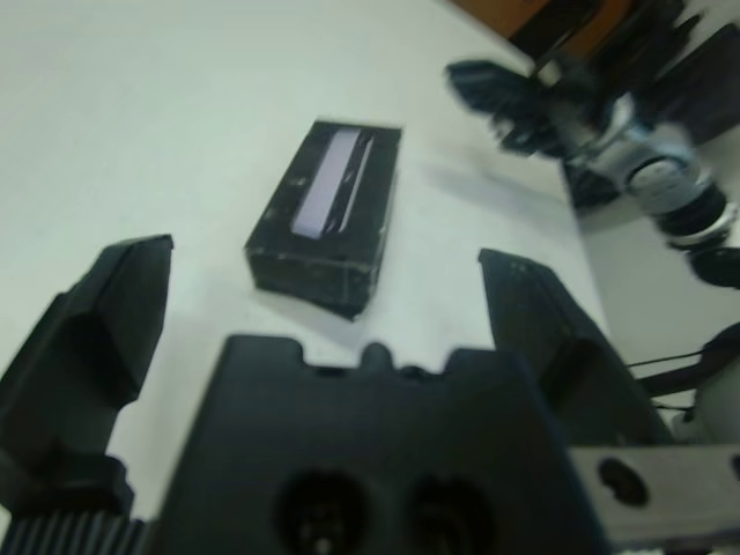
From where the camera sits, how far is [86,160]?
0.157 metres

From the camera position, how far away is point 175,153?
182 millimetres

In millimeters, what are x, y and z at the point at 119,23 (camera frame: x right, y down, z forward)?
(-150, -165, 214)

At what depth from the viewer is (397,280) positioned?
0.205m

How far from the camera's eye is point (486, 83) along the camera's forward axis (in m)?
0.239

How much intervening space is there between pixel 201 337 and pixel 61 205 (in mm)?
81

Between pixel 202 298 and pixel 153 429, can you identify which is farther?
pixel 202 298

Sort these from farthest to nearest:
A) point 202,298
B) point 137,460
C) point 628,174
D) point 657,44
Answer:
point 628,174
point 657,44
point 202,298
point 137,460

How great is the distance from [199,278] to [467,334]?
152mm

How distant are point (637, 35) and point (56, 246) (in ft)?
1.208

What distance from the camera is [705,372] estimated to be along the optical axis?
34.0 centimetres

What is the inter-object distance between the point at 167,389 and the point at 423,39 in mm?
557

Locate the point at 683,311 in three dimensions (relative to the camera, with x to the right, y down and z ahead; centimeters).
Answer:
(85.2, 8.3, 86.0)

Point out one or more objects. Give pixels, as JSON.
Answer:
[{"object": "box", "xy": [326, 226]}]

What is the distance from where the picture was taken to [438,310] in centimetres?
20.7

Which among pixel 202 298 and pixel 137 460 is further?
pixel 202 298

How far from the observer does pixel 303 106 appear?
0.260 meters

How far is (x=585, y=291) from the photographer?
11.35 inches
